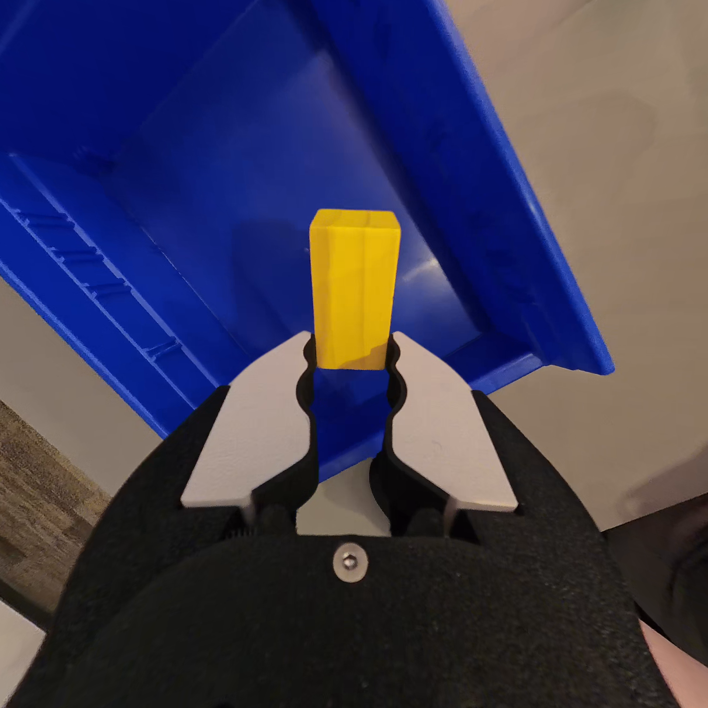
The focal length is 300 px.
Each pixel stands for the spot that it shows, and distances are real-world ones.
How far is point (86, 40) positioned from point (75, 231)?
0.095 metres

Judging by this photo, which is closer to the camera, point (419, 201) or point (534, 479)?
point (534, 479)

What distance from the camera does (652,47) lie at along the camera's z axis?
17.4 centimetres

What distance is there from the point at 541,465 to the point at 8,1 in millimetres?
260

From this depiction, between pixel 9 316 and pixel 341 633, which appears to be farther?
pixel 9 316

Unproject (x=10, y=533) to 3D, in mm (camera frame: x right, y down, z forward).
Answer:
(-1717, 896, 1484)

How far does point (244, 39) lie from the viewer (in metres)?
0.185

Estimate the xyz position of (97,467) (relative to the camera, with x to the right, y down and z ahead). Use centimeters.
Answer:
(-26.9, 11.9, 31.2)

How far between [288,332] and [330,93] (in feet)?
0.539

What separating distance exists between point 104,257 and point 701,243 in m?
0.397

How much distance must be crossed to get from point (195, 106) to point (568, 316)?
10.26 inches

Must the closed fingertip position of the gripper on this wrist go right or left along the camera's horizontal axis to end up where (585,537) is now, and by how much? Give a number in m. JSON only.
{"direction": "right", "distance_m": 0.046}

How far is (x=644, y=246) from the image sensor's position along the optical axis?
0.208 m

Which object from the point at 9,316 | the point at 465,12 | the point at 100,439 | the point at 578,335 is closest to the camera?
the point at 578,335

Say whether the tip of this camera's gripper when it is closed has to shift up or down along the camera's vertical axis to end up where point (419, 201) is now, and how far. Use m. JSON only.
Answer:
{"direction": "up", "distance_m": 0.100}

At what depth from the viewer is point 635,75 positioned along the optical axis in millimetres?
178

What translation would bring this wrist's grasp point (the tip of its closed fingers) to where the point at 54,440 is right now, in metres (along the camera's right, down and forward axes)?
(-0.306, 0.097, 0.160)

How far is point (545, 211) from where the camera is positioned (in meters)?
0.206

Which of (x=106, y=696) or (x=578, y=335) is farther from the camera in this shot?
(x=578, y=335)

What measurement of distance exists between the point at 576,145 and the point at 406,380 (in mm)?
214

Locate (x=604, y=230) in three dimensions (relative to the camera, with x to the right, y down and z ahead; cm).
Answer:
(17.5, -8.6, 20.7)

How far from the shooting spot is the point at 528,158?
197mm

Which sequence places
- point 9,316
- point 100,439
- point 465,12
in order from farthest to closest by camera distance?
point 100,439
point 9,316
point 465,12

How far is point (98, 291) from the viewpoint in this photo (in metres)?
0.174

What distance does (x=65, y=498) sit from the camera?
1372 mm

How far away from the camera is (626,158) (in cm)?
19.2

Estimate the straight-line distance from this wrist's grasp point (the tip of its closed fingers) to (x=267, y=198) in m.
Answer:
0.140
